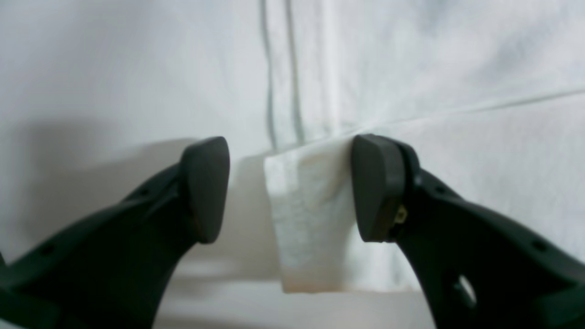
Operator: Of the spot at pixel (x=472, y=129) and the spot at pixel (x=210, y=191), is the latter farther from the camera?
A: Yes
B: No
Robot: B: No
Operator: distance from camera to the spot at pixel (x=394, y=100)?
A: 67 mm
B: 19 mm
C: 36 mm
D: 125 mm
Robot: D: 125 mm
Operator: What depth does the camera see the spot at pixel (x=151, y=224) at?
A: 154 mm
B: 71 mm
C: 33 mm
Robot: B: 71 mm
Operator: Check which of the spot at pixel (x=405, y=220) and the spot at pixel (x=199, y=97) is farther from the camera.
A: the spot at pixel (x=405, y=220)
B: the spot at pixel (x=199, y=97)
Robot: B: the spot at pixel (x=199, y=97)
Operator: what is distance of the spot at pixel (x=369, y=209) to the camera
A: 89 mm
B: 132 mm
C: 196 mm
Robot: A: 89 mm
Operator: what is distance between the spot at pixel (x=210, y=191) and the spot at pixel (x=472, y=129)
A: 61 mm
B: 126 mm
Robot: B: 126 mm
